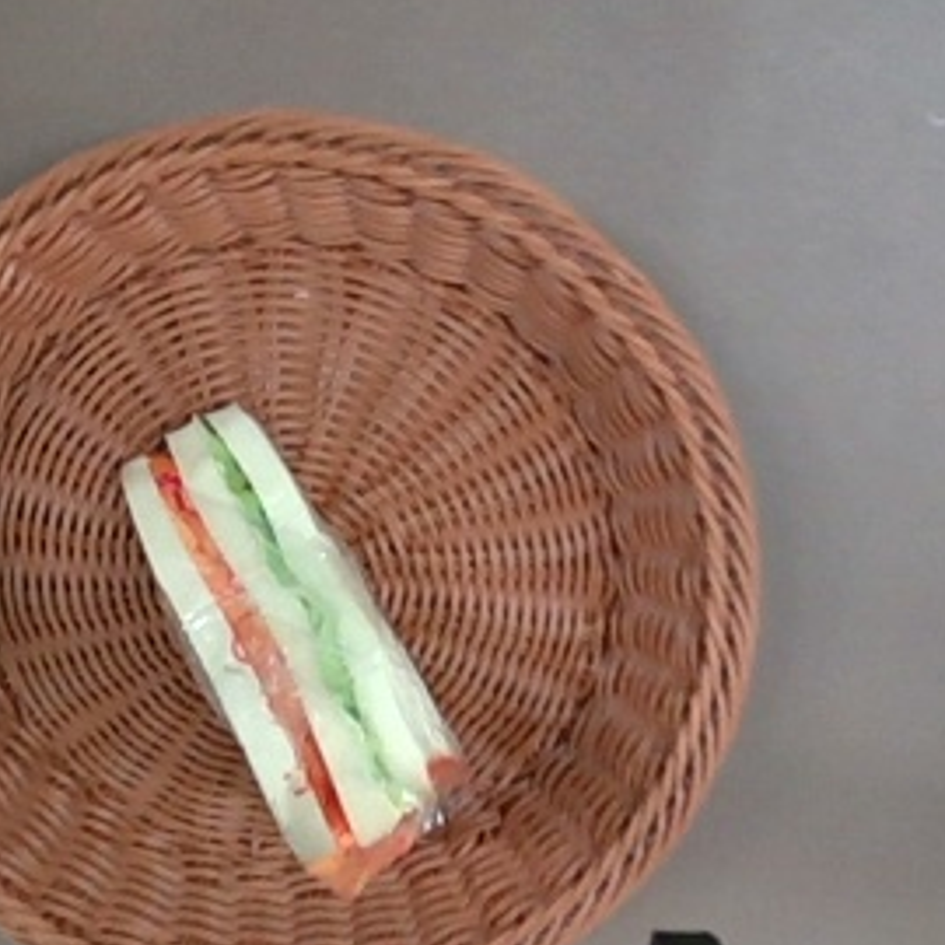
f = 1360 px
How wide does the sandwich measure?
5.2 centimetres or so.
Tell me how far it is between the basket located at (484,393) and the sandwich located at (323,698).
My estimate is 12.4 centimetres.
